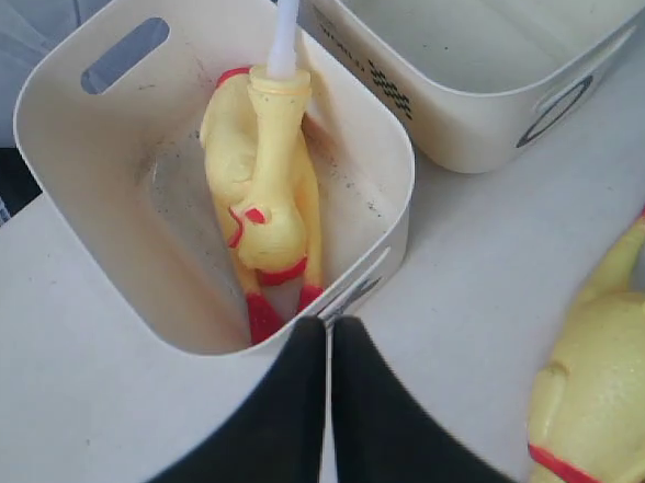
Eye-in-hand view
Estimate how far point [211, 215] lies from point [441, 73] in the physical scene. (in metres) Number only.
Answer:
0.232
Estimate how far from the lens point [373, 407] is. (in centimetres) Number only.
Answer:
8.1
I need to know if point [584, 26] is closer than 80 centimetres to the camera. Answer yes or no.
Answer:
Yes.
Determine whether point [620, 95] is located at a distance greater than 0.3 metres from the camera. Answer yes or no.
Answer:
Yes.
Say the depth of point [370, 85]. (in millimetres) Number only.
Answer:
423
